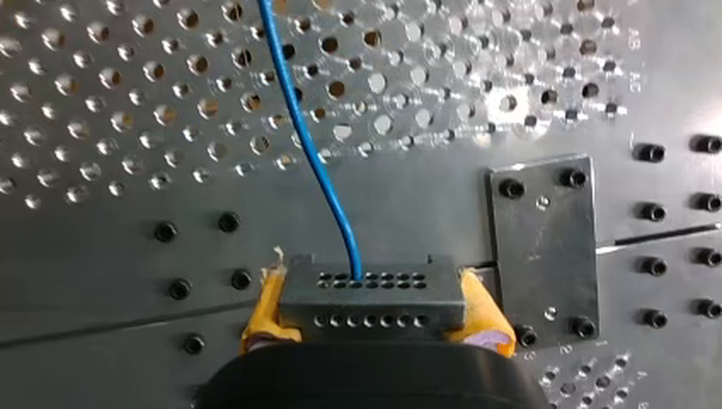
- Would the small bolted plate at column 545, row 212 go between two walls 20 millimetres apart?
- no
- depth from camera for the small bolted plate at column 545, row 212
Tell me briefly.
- Roughly 255 millimetres from the viewpoint.
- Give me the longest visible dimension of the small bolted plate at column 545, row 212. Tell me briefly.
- I'd guess 96 millimetres.
